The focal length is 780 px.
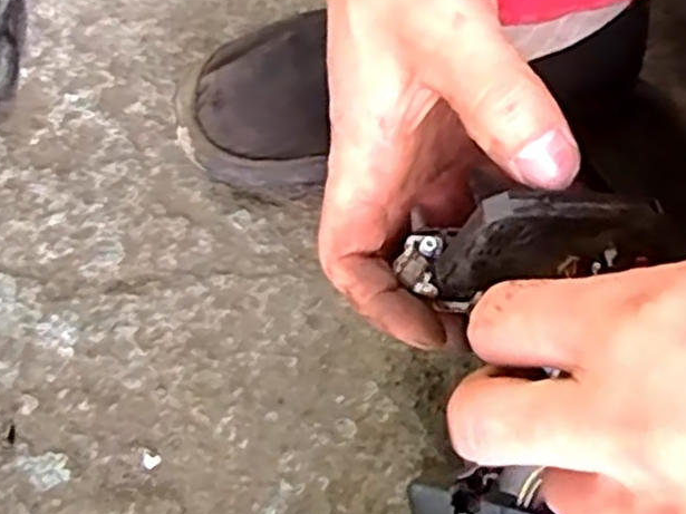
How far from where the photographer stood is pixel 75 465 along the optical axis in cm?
31.9

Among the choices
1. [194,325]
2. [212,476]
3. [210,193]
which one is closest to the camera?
[212,476]

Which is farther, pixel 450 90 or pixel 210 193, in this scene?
pixel 210 193

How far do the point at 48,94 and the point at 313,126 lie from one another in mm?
181

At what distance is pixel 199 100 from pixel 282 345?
5.30 inches

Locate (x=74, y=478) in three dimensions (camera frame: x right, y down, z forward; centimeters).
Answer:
(-11.0, 9.1, 31.5)

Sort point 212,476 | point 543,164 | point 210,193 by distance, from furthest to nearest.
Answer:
point 210,193
point 212,476
point 543,164

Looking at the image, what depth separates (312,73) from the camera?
15.70 inches

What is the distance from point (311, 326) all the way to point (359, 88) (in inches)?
5.35

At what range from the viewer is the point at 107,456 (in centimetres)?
32.2

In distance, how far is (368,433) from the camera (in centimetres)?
33.4

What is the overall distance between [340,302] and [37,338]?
14.3 centimetres

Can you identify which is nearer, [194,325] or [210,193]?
[194,325]

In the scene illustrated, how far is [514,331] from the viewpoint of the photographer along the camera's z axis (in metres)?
0.215

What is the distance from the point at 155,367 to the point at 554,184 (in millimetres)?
198

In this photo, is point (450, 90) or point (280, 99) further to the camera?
point (280, 99)

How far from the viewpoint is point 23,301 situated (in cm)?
37.0

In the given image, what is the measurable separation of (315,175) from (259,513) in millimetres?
177

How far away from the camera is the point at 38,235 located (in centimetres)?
39.4

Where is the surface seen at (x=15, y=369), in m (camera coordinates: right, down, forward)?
(-0.149, 0.051, 0.346)

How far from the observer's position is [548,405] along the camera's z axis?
0.200m

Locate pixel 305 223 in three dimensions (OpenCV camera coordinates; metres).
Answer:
(-0.020, -0.017, 0.406)

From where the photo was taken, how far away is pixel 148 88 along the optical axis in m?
0.466
